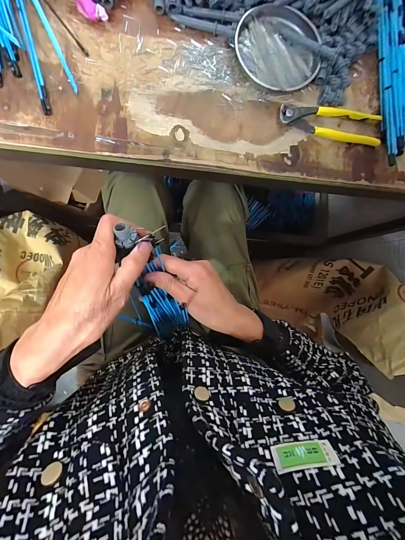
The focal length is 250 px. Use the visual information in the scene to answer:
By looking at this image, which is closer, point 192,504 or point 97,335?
point 192,504

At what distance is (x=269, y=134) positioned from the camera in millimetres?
378

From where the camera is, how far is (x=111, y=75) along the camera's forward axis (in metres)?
0.349

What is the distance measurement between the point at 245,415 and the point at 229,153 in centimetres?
33.7

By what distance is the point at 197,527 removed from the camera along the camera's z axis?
6.53 inches

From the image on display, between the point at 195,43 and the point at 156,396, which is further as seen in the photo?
the point at 195,43

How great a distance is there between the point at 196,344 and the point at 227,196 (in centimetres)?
26.0

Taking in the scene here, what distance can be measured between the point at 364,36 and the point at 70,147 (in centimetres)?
47.4

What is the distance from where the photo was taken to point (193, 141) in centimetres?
35.9

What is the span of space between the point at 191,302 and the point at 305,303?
2.606 feet

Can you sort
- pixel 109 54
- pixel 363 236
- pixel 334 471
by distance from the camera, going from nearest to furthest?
1. pixel 334 471
2. pixel 109 54
3. pixel 363 236

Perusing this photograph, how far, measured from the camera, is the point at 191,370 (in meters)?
0.269

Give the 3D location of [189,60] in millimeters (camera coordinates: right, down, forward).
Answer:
(-20, -308, 364)

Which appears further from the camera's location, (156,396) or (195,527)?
(156,396)

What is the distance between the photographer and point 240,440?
21.5 cm

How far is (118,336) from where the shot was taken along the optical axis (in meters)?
0.444

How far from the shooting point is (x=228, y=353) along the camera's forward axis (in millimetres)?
321

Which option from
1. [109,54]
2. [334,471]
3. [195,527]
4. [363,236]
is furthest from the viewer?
[363,236]

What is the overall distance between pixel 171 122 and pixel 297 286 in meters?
0.755

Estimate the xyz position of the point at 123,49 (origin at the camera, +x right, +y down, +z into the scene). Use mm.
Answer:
(-113, -314, 352)

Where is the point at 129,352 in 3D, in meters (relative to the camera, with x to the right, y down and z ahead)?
(-0.125, 0.142, 0.427)

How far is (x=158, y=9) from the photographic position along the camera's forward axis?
35.2 cm

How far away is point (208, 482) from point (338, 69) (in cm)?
54.2
